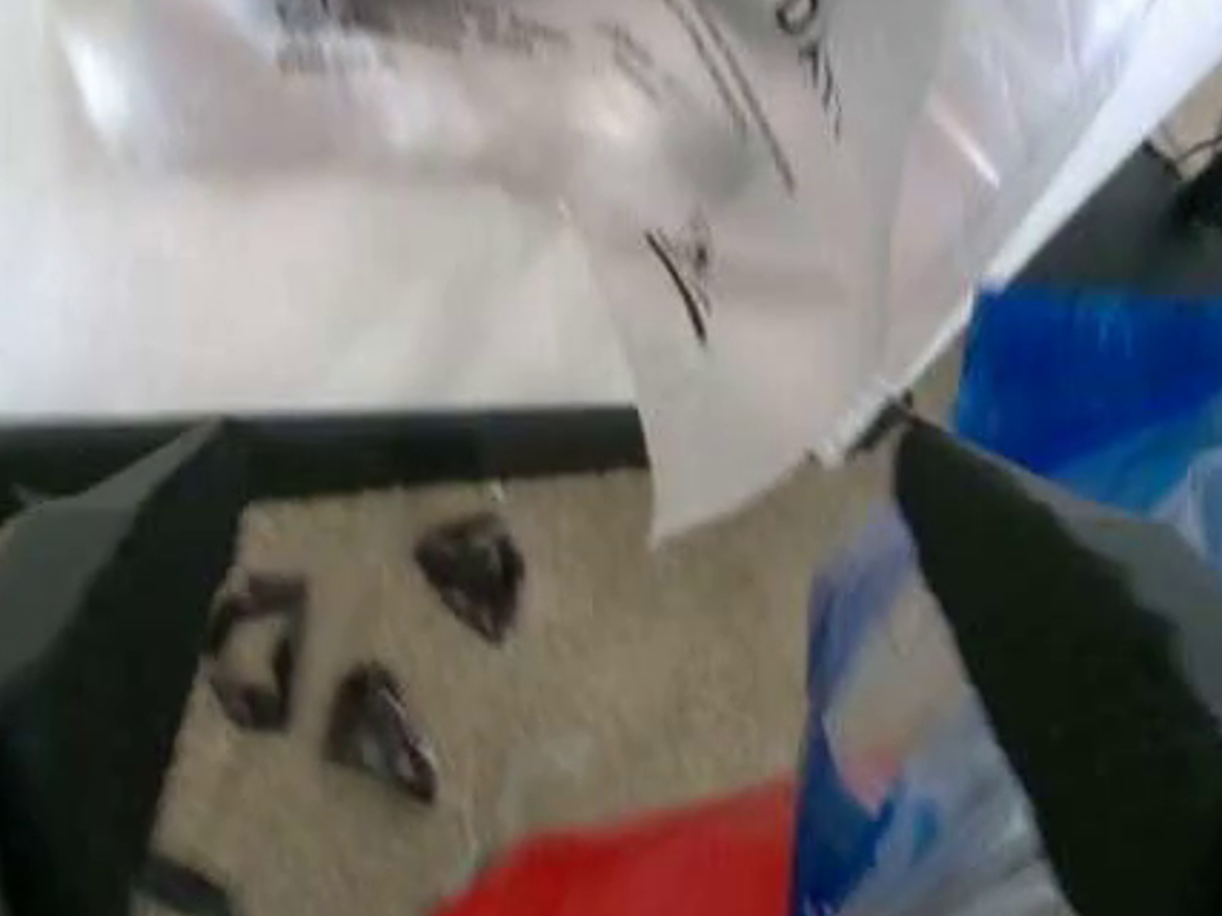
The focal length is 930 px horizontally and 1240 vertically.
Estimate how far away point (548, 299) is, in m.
0.466
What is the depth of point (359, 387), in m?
0.459
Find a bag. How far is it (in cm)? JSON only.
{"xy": [776, 24], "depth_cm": 30.5}
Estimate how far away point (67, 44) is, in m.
0.270
